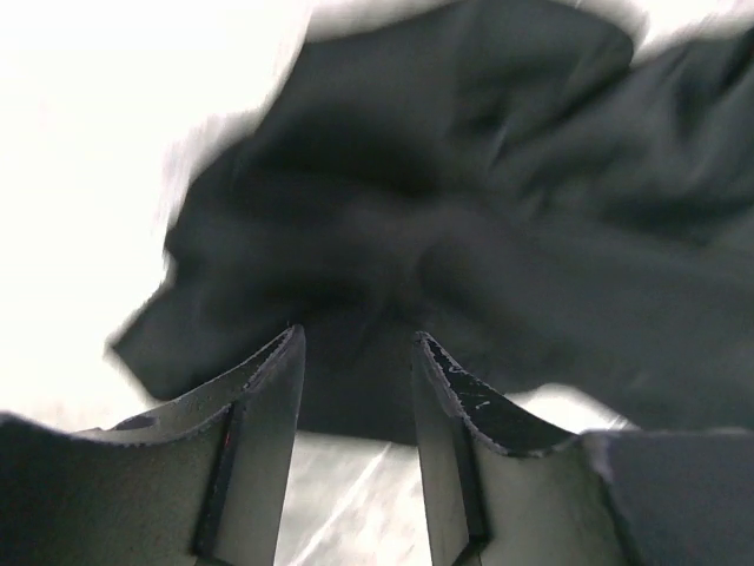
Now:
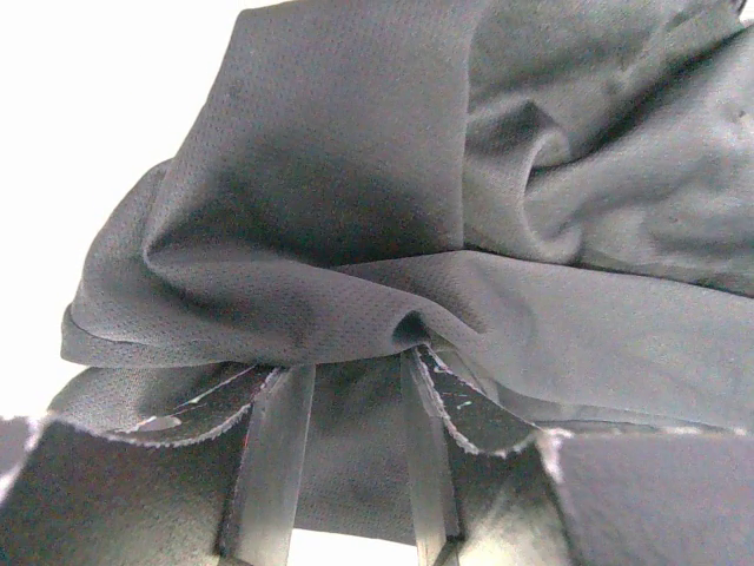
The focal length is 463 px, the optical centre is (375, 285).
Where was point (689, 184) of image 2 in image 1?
[614, 161]
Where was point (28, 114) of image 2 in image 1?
[160, 93]
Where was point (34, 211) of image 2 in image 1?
[152, 160]
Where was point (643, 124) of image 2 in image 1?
[577, 117]
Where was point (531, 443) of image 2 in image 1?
on the gripper
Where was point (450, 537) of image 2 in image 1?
on the gripper
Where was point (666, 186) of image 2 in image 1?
[597, 163]
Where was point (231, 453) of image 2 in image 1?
on the gripper
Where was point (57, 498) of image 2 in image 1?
on the gripper
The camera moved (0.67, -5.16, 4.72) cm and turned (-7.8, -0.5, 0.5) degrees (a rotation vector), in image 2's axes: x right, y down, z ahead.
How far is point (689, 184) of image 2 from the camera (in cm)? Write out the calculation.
Match in image 1: (614, 161)
Lens distortion: small
With the camera's turn undone = (614, 161) rotated by (7.8, 0.5, -0.5) degrees = (629, 87)
Parallax in y = 87 - 184 = -97 px
Pixels from centre = 87 - 285 = -198 px
Depth = (focal length * move down - pixels from centre * move ahead) / parallax = (463 * (-5.16) - (-198) * 4.72) / (-97) = (-2389.08 - (-934.56)) / (-97) = -1454.52 / (-97) = 15.0 cm
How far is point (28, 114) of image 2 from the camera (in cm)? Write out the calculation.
Match in image 1: (160, 93)
Lens distortion: small
With the camera's turn undone = (160, 93) rotated by (7.8, 0.5, -0.5) degrees = (148, 17)
Parallax in x = 148 - 28 = 120 px
Pixels from centre = 148 - 375 = -227 px
Depth = (focal length * move right - pixels from centre * move ahead) / parallax = (463 * 0.67 - (-227) * 4.72) / 120 = (310.21 - (-1071.44)) / 120 = 1381.65 / 120 = 11.5 cm
